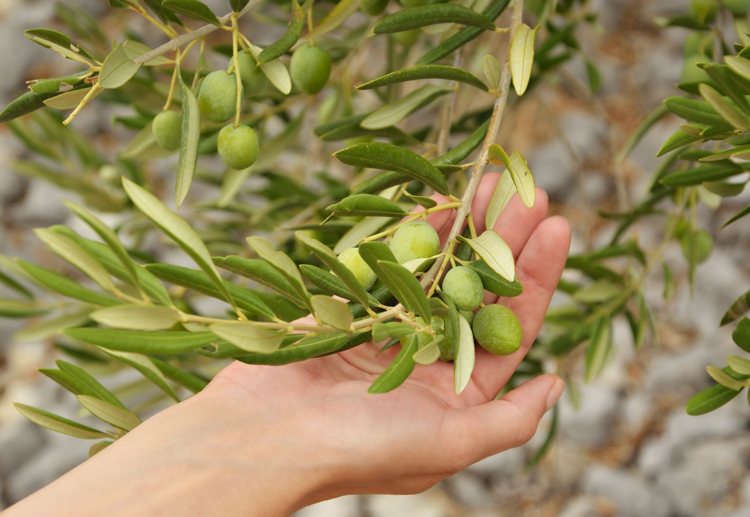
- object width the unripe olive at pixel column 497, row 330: 1.9 cm
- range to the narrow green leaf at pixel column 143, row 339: 31.0 cm
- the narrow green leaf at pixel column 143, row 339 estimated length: 5.1 cm
